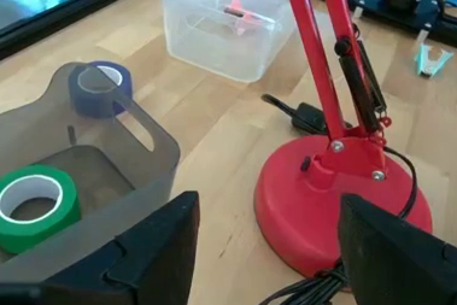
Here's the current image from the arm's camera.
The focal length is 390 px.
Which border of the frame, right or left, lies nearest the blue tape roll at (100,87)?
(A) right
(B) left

(B)

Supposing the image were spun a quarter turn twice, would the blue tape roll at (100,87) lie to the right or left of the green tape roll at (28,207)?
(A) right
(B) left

(B)

